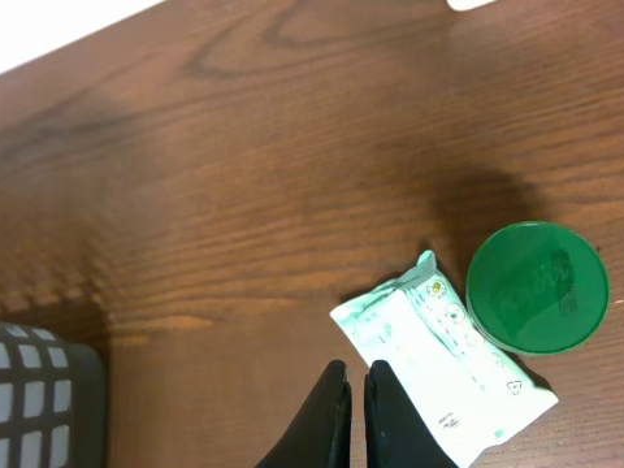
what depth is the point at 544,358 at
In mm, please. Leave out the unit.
258
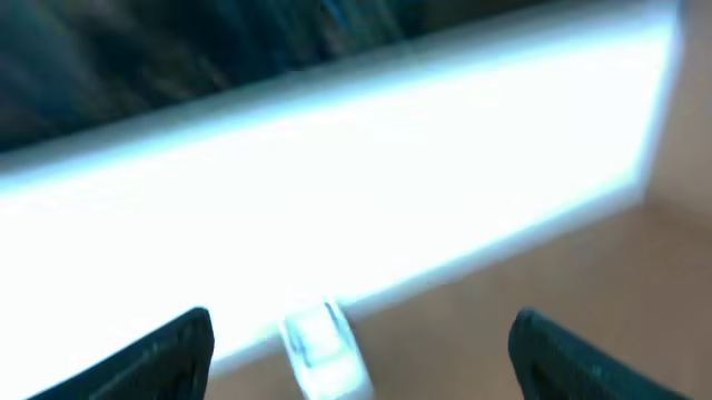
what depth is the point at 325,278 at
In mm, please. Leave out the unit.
603
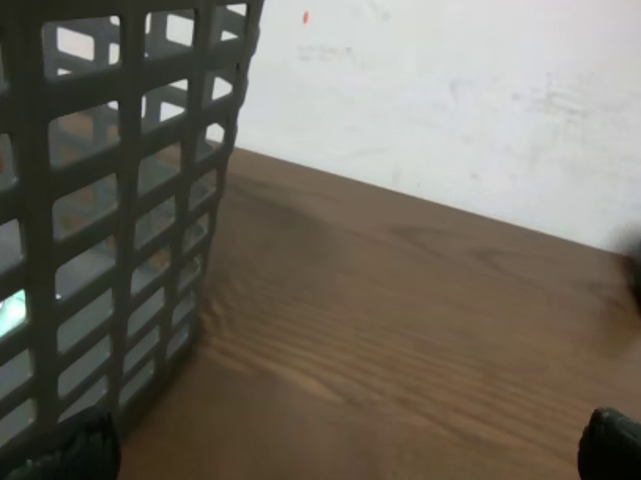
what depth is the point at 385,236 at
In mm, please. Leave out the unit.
520
